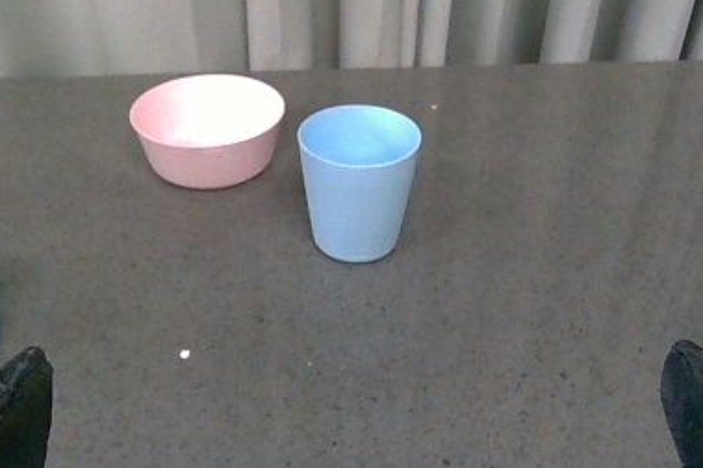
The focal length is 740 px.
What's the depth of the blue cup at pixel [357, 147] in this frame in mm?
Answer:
506 millimeters
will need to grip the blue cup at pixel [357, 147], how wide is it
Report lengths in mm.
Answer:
66 millimeters
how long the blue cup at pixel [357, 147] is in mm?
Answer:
105 millimeters
